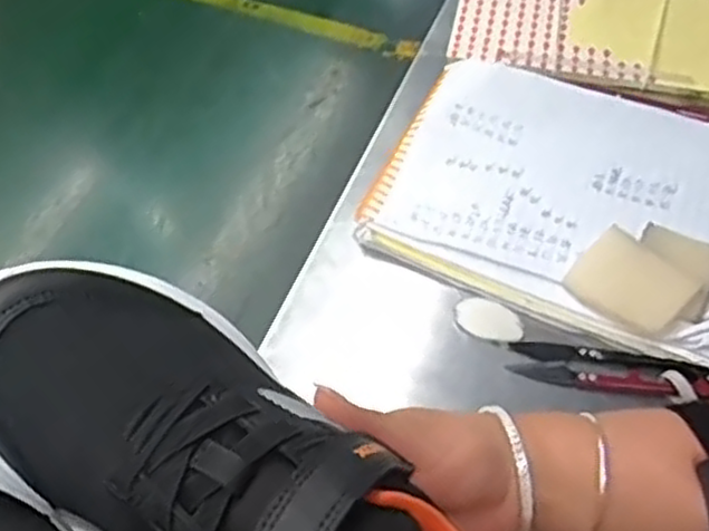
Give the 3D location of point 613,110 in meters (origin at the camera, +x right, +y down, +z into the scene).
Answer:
(0.165, -0.099, 0.540)

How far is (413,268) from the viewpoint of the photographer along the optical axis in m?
0.488

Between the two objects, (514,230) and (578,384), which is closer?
(578,384)

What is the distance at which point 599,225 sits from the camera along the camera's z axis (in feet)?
1.645

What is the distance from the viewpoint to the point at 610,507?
0.360 meters

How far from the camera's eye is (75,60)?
24.94 inches

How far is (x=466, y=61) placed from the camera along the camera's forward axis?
57.1 centimetres

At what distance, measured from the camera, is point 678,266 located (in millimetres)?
474

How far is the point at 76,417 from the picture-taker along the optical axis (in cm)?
24.5

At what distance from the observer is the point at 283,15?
664 millimetres

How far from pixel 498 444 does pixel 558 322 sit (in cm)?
12.9

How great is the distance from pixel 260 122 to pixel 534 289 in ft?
0.768

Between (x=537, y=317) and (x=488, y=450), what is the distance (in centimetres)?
13.5

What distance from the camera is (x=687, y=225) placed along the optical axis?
0.497 m

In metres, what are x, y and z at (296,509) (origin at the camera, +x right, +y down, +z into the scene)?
(-0.016, 0.068, 0.229)

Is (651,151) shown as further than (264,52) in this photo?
No

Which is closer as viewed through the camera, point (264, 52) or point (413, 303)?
point (413, 303)

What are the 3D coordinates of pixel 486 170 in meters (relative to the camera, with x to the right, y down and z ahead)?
(0.082, -0.060, 0.523)

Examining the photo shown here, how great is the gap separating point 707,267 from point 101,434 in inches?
14.08

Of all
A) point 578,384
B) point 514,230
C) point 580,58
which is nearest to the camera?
point 578,384

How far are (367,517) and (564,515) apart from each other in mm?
153

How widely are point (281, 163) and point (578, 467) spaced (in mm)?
305

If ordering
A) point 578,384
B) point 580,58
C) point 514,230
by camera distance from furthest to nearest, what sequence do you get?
point 580,58
point 514,230
point 578,384
